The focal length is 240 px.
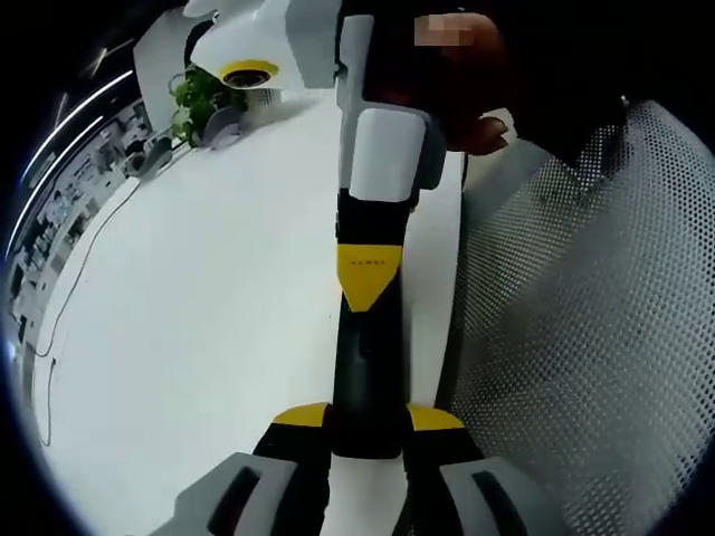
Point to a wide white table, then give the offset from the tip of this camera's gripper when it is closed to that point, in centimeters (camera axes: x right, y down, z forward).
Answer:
[190,335], offset (-14.1, -1.2, 2.3)

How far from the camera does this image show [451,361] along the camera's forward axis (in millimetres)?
144

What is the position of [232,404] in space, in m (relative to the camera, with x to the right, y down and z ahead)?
(-0.089, 0.076, 0.121)

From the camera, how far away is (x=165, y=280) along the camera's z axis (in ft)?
0.584

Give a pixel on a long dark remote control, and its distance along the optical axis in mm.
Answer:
(366, 369), 121 mm

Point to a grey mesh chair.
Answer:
(580, 335)

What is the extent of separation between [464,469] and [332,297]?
134 mm

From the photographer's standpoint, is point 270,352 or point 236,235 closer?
point 270,352

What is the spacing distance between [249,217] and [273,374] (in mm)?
166

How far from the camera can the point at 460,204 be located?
0.218m

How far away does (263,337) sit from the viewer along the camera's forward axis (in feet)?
0.484

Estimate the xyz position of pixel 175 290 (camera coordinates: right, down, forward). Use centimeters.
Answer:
(-18.5, 0.3, 17.1)

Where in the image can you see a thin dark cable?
(84, 262)

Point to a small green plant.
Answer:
[199,95]

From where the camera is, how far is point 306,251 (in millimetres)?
187

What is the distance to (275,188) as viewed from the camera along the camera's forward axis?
0.244 meters

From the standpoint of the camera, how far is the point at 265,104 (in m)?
0.383

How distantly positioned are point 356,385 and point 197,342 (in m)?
0.130

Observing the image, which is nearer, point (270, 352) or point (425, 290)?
point (270, 352)

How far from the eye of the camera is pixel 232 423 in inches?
4.50

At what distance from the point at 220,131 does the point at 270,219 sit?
362mm

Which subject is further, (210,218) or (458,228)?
(210,218)
